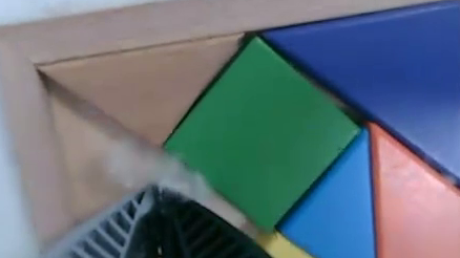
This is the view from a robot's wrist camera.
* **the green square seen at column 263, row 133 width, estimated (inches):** 1.3
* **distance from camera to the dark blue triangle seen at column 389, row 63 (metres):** 0.104
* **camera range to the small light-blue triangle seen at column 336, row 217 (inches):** 4.5
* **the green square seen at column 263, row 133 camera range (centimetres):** 10.7
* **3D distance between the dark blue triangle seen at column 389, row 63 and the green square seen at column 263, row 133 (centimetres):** 3.1
